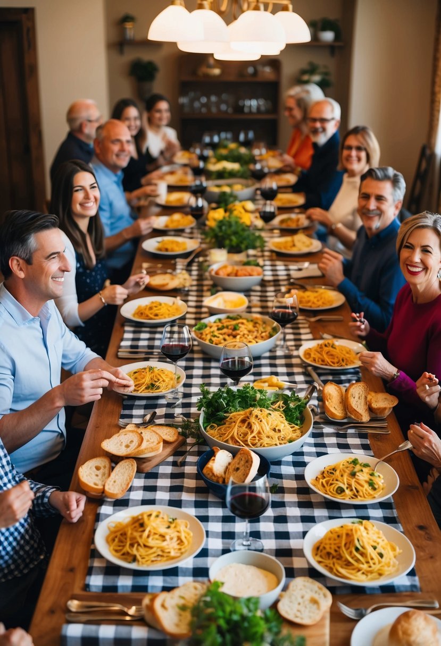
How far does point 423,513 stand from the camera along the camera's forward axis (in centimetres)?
150

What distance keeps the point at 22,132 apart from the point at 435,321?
17.6 ft

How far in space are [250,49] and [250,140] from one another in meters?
3.78

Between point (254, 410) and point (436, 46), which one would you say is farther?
point (436, 46)

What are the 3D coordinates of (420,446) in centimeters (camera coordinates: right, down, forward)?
(52, 32, 166)

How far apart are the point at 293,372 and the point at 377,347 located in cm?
46

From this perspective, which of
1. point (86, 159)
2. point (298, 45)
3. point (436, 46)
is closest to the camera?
point (86, 159)

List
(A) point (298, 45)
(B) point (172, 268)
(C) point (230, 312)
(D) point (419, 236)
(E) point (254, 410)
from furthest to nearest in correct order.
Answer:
(A) point (298, 45) → (B) point (172, 268) → (C) point (230, 312) → (D) point (419, 236) → (E) point (254, 410)

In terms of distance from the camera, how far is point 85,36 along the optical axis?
6086 millimetres

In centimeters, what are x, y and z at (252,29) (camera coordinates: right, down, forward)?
(11, -103, 223)

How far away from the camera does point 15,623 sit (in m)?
1.58

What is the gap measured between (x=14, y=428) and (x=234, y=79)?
7.14m

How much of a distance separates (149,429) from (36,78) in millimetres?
5324

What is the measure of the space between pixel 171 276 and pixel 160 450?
147 centimetres

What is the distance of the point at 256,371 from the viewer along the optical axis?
2213 mm

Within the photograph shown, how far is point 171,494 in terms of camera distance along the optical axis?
1.56 metres

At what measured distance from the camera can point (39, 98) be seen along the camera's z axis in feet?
20.2

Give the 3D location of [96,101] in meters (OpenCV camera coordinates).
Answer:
(-1.23, -2.20, 6.30)

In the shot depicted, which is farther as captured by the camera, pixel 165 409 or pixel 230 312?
pixel 230 312

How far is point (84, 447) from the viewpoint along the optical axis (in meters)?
1.74

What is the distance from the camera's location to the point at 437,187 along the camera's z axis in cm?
638

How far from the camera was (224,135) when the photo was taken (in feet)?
24.0

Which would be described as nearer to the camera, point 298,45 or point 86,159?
point 86,159
